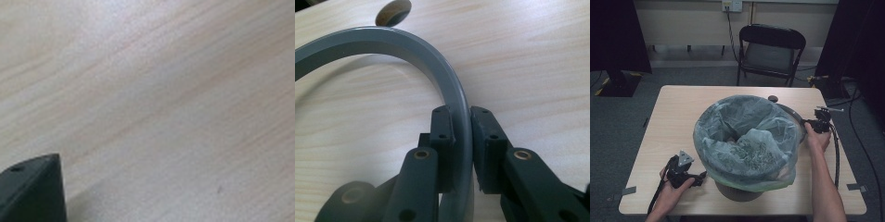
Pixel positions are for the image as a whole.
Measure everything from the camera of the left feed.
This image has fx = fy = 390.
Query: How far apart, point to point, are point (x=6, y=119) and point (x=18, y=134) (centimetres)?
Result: about 0.7 cm
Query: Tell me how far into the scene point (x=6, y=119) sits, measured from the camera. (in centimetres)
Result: about 12.5 cm
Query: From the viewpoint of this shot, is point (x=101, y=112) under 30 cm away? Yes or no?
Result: yes
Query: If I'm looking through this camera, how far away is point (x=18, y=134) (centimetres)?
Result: about 12.1 cm
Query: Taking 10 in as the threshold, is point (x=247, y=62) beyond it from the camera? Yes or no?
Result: no
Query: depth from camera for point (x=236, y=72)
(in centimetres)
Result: about 12.7 cm
